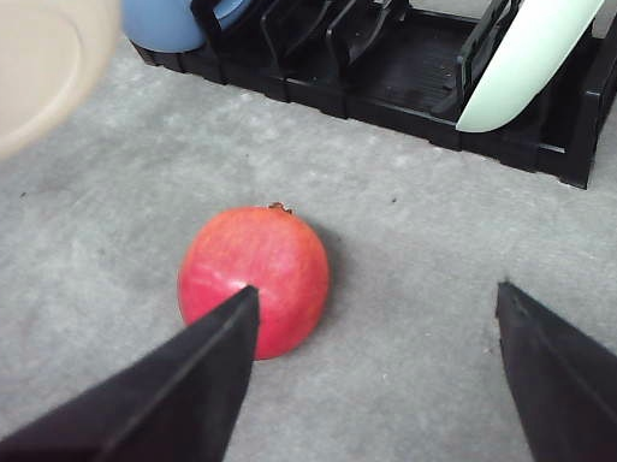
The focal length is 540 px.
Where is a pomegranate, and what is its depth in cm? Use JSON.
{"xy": [262, 248], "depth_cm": 26.8}
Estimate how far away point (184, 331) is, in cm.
10.1
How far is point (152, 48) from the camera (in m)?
0.431
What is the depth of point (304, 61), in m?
0.434
